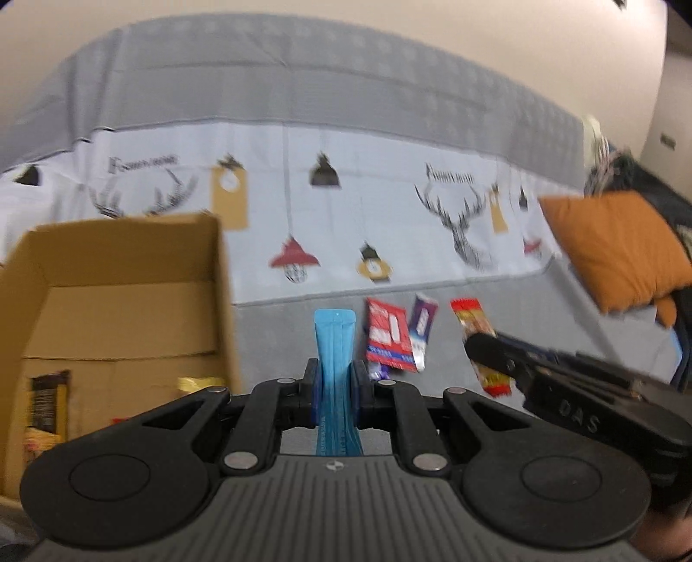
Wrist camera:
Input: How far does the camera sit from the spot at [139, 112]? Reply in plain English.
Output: Around 41cm.
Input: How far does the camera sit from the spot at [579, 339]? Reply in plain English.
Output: Around 51cm.
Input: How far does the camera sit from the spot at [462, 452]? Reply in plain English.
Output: Around 7cm.
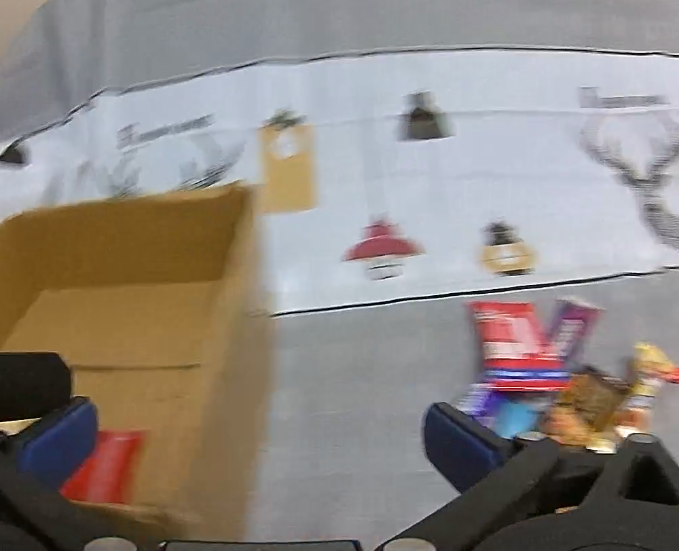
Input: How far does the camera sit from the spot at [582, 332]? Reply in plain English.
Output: Around 44cm.
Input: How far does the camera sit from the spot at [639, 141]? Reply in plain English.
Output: Around 58cm.
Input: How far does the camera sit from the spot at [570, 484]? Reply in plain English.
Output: Around 8cm.
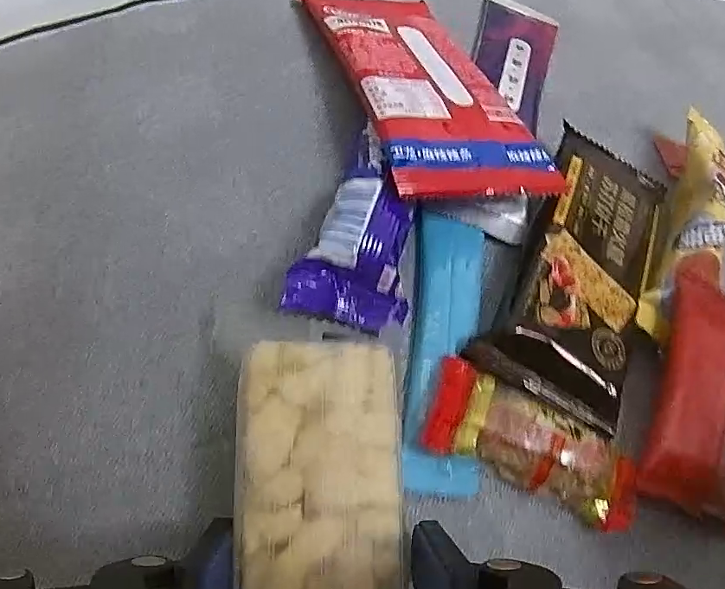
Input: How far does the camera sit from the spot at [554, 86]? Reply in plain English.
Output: Around 28cm.
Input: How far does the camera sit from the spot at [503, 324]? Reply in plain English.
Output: Around 19cm.
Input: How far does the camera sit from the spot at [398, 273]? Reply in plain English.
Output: Around 20cm.
